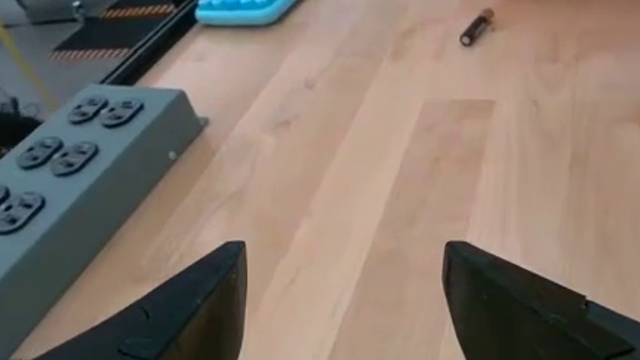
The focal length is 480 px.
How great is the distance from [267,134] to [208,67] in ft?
0.505

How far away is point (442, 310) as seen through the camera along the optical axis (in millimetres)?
223

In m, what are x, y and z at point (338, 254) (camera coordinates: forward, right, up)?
(0.262, 0.010, -0.040)

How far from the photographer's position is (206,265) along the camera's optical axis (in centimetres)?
8.9

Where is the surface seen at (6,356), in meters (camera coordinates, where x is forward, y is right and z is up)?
(0.264, -0.177, -0.099)

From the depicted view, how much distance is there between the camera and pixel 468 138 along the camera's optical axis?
30.4 centimetres

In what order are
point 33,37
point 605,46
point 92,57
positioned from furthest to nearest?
point 33,37 > point 92,57 > point 605,46

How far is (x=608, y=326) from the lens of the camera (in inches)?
2.64

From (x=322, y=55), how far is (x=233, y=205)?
0.185 m

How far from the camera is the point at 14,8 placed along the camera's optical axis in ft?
14.199

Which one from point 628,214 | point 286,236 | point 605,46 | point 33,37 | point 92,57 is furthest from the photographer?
point 33,37

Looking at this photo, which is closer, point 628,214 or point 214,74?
point 628,214

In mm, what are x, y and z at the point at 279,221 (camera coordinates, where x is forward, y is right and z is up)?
(293, -25, -25)

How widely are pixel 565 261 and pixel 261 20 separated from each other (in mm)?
387

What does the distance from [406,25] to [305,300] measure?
0.289 meters

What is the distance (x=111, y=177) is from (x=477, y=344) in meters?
0.284

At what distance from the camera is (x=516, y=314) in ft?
0.257

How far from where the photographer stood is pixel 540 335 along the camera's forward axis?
0.072 meters

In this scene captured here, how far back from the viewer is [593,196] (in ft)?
0.813

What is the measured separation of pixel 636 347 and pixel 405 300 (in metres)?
0.174

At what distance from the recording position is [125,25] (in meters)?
3.424

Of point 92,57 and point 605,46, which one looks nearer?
point 605,46
